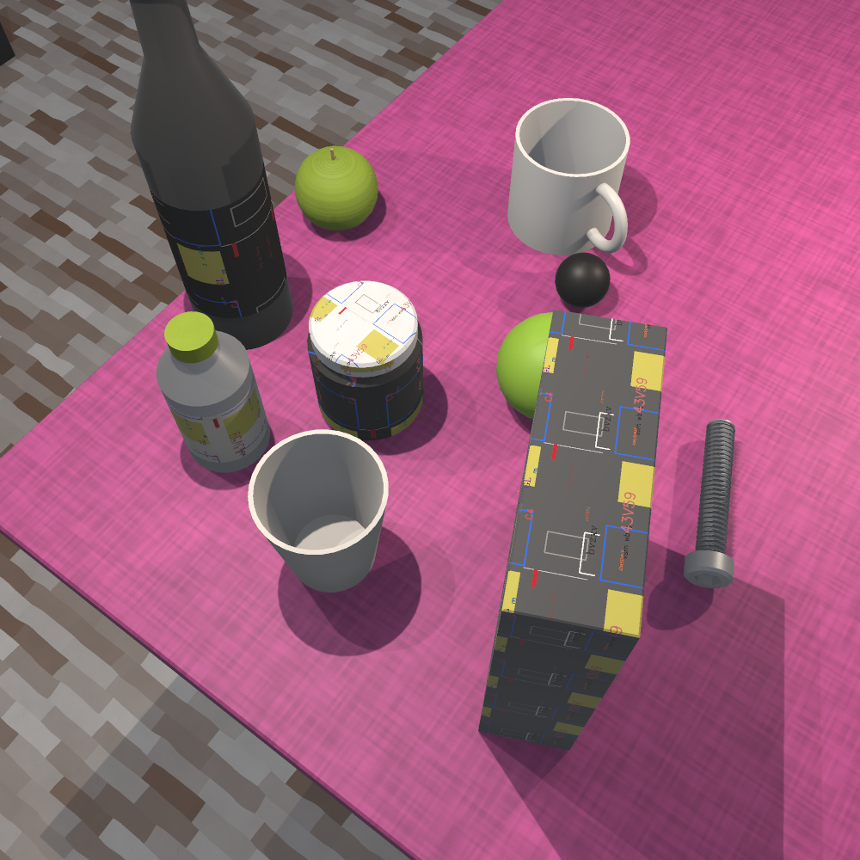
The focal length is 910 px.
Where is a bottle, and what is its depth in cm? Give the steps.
Location: (212, 394)
Edge pixels: (170, 410), (253, 372)
Span in pixels = sqrt((253 - 170)**2 + (410 - 372)**2) = 91 px
Real span ~ 5.7 cm
Depth = focal length * real span / span in pixels = 910 * 5.7 / 91 = 57.0 cm
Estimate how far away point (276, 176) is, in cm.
189.1
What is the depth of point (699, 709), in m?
0.561
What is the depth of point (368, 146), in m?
0.817
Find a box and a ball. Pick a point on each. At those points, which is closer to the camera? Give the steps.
Box: pixel (578, 531), depth ~ 38.6 cm
Ball: pixel (582, 279), depth ~ 68.9 cm
Comparison: 38.6 < 68.9
Closer to the camera: box
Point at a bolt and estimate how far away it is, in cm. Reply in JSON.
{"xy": [714, 511], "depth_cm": 60.5}
